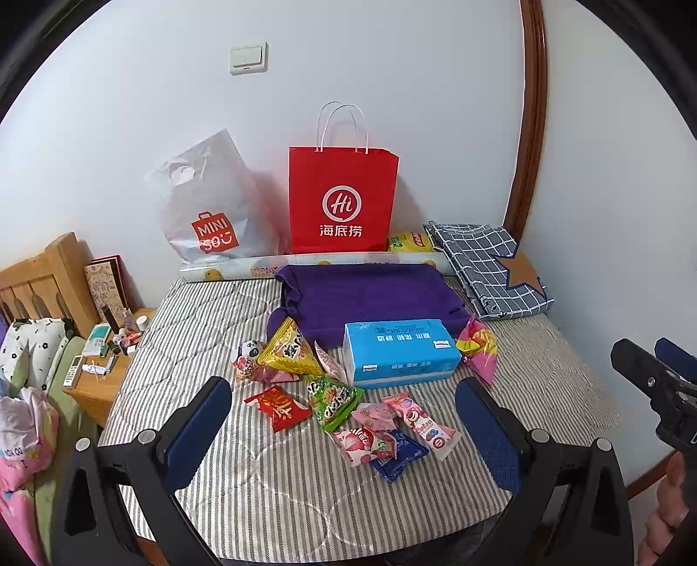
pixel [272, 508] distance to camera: 0.219 meters
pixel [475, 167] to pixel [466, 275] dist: 0.375 meters
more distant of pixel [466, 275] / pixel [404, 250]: pixel [404, 250]
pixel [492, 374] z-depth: 0.358 meters
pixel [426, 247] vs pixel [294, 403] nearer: pixel [294, 403]
